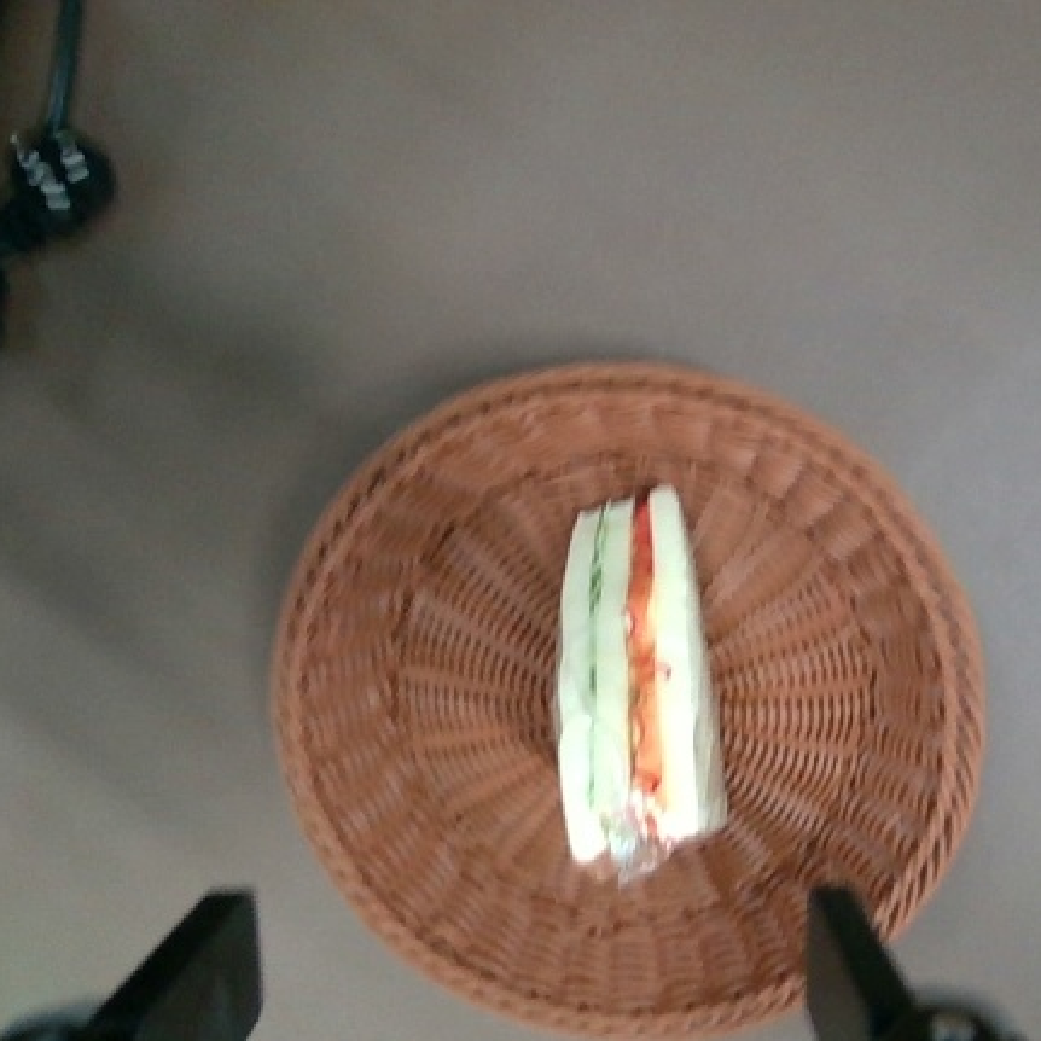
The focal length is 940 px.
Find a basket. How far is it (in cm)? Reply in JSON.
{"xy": [414, 670], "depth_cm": 42.7}
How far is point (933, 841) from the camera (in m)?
0.382
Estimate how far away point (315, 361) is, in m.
0.416
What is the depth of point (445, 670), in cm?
42.7
